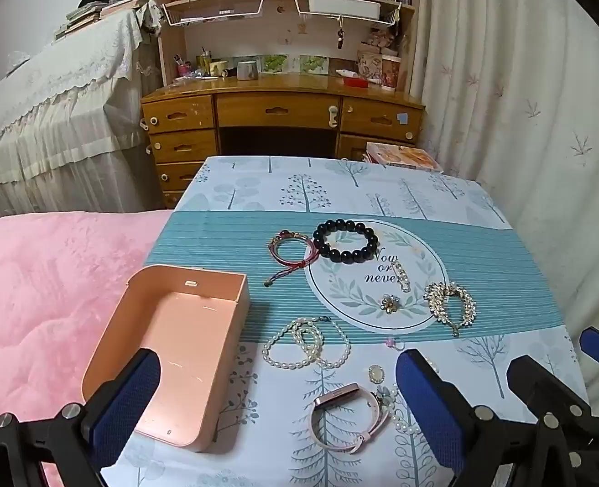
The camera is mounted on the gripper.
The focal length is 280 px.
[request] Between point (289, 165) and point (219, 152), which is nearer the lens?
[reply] point (289, 165)
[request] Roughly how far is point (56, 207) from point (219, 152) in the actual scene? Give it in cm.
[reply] around 99.7 centimeters
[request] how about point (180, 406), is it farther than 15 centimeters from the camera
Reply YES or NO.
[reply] YES
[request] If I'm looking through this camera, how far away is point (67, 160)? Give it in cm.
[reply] around 99.1 centimeters
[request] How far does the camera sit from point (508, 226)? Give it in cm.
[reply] around 47.4 centimeters
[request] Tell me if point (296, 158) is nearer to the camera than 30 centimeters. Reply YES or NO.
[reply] NO
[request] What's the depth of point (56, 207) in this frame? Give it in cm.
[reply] around 111.5 centimeters
